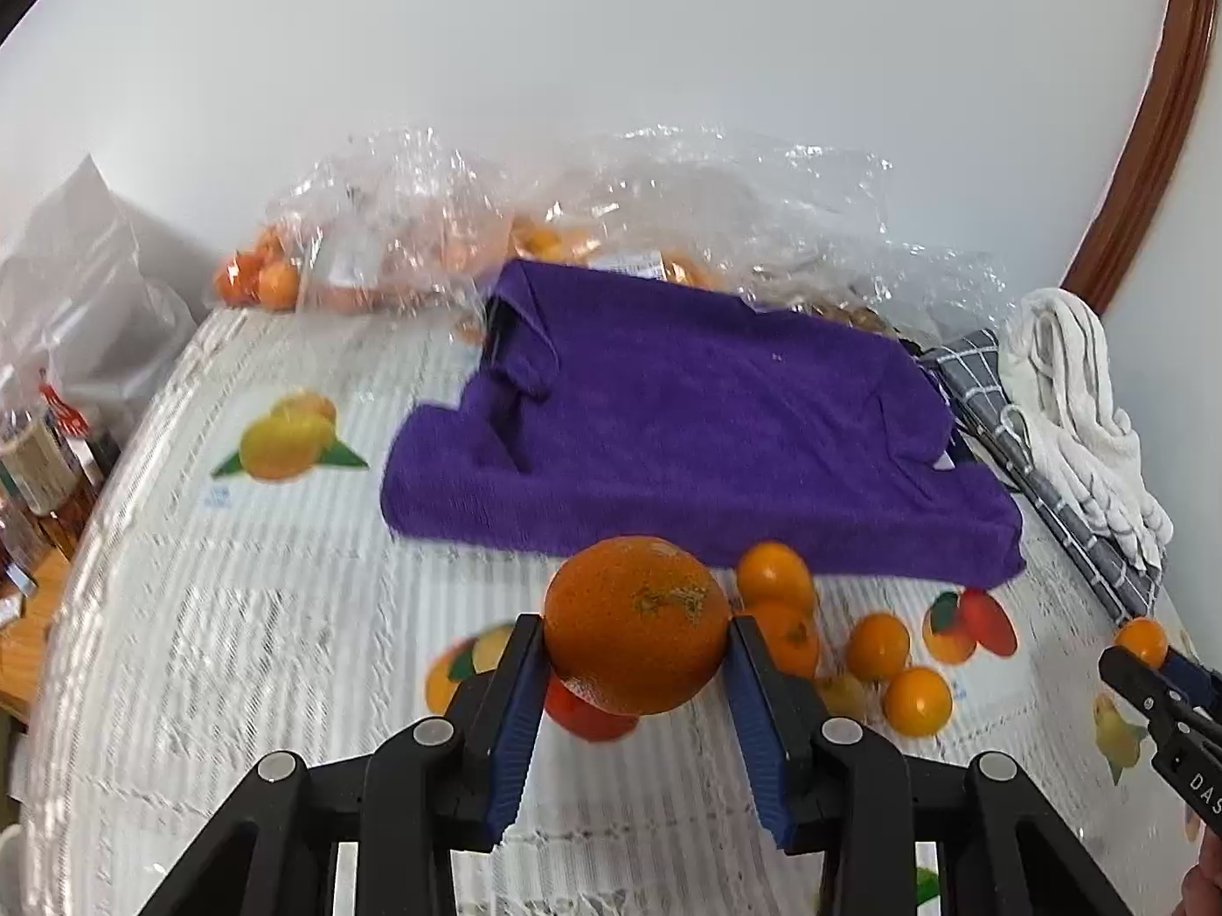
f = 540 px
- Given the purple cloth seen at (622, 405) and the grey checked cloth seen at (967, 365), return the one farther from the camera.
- the grey checked cloth
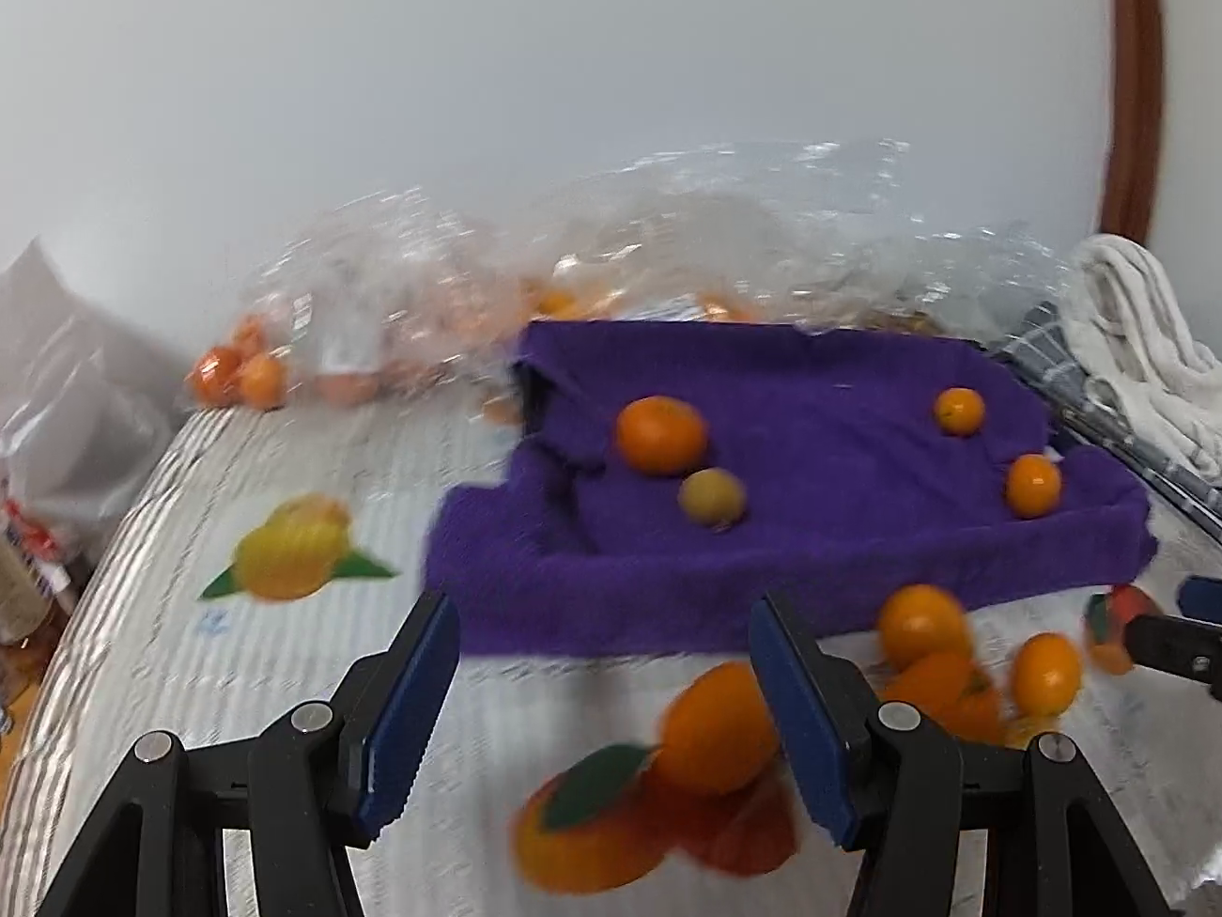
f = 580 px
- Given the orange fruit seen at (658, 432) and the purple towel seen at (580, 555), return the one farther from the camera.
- the orange fruit
